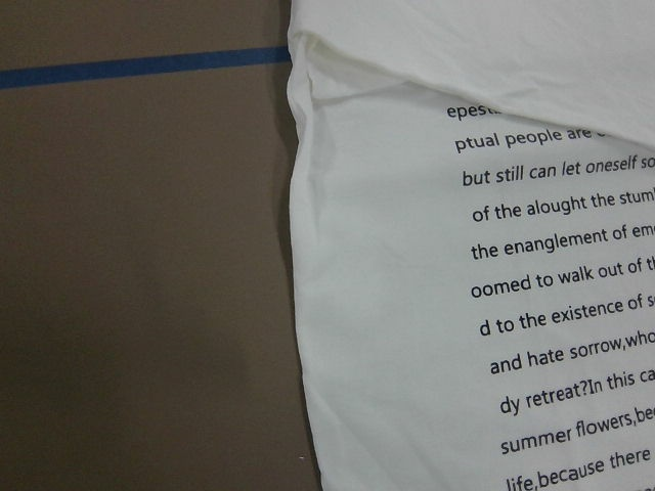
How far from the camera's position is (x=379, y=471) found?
25.6cm

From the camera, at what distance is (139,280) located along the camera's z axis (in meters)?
0.247

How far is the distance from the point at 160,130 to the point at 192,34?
60 mm

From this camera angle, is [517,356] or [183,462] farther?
[517,356]

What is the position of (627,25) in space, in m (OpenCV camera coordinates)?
(0.209, -0.156, 0.330)

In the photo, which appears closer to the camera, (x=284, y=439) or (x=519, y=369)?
(x=284, y=439)

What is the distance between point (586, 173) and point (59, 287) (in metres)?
0.318

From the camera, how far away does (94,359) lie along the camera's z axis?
0.781 feet

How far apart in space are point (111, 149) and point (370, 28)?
16.6 centimetres

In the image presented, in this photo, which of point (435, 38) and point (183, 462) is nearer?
point (183, 462)

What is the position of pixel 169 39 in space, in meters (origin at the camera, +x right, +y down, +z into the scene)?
(-0.089, -0.118, 0.268)

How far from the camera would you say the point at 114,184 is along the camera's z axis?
0.251m

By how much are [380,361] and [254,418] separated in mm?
74

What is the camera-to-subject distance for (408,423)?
26.3cm

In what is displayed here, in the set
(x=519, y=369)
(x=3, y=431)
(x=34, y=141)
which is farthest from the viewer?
(x=519, y=369)

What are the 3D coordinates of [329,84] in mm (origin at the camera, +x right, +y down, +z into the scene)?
(1, -96, 278)

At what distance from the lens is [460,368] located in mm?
273

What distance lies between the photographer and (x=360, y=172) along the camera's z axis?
0.909 ft

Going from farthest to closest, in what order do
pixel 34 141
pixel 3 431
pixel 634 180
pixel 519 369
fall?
pixel 634 180 → pixel 519 369 → pixel 34 141 → pixel 3 431

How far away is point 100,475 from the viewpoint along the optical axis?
0.759 feet

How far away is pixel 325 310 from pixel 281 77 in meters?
0.137

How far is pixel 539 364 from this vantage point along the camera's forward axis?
284 millimetres

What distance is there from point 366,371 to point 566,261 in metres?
0.145
